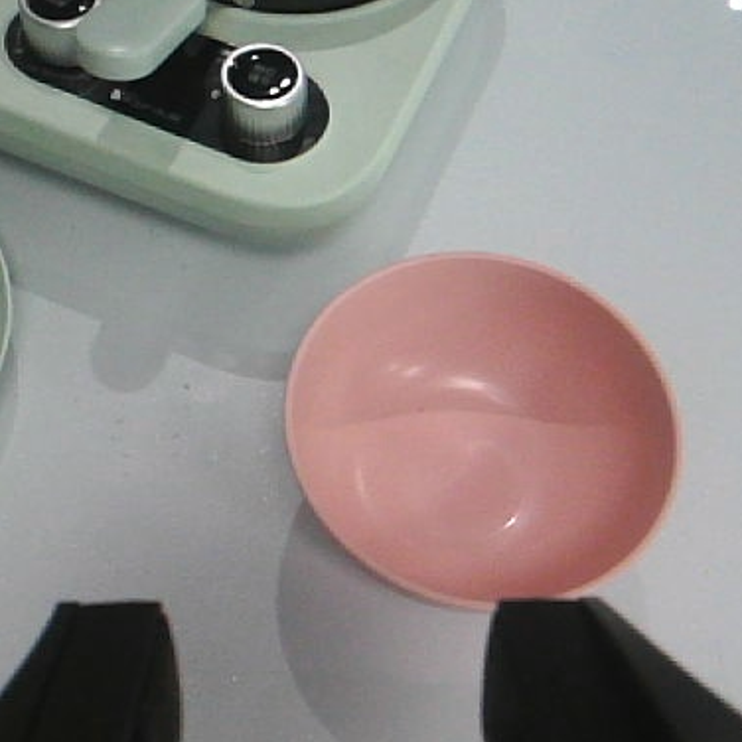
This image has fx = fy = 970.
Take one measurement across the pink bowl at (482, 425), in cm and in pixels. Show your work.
Actual span ≈ 13.3 cm
Opposite edges: (292, 458), (672, 396)
Span in the image = √((672 - 292)² + (458 - 396)²) = 385 px
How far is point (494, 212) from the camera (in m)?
0.44
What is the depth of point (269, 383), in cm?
39.9
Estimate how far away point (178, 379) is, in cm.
39.6
